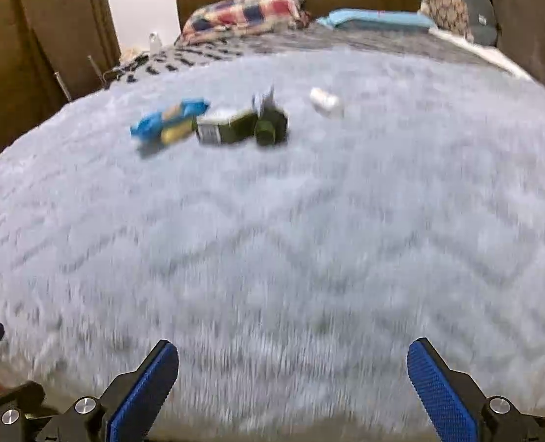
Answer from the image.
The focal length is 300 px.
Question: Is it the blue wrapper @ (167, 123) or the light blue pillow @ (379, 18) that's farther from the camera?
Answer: light blue pillow

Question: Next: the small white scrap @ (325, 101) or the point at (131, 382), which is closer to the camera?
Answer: point at (131, 382)

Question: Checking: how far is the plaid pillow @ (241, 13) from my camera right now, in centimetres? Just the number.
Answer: 129.4

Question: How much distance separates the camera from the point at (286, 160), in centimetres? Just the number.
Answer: 24.0

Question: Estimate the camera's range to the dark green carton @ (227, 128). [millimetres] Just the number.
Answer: 275

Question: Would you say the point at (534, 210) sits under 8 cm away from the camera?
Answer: no

